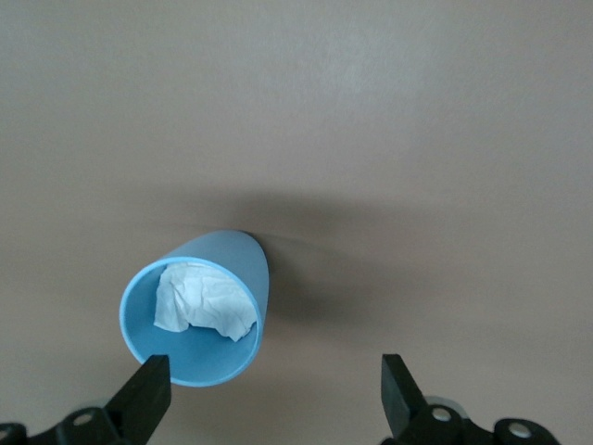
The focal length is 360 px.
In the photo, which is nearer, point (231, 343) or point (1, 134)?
point (231, 343)

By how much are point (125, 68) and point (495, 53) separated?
263 millimetres

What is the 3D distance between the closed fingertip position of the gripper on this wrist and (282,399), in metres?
0.19

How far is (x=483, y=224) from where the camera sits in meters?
0.28

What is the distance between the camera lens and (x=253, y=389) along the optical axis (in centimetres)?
32.6

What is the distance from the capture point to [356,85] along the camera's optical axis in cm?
25.6

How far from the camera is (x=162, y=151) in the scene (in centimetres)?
27.4

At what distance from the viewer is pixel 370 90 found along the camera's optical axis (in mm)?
257

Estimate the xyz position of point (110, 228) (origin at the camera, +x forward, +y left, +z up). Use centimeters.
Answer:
(29.2, 15.4, -0.2)

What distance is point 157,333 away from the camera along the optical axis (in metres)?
0.23

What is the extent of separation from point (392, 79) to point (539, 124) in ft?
0.37

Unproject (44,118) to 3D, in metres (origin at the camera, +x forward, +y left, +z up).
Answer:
(0.271, 0.195, 0.083)

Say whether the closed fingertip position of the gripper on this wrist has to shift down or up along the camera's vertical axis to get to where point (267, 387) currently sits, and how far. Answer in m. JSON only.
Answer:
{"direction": "down", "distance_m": 0.083}

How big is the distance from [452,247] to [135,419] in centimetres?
24.6

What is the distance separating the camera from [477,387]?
0.32 metres

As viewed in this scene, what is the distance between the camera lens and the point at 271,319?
0.31 metres

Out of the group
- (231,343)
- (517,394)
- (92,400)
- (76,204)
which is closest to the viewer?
(231,343)

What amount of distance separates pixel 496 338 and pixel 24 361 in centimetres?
42.3

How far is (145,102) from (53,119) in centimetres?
7.5

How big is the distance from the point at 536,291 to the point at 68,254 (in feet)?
1.27

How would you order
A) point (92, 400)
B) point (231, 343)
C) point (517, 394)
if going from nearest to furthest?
point (231, 343) < point (517, 394) < point (92, 400)

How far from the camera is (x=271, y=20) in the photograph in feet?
0.81

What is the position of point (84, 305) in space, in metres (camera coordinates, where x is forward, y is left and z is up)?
(0.311, 0.188, -0.069)

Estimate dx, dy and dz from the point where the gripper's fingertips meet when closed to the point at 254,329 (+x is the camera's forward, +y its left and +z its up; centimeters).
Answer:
(7.2, 1.9, -0.5)

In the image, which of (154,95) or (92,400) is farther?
(92,400)

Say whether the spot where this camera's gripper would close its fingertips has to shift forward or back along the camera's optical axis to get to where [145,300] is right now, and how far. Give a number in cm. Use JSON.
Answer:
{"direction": "forward", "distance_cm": 5.5}
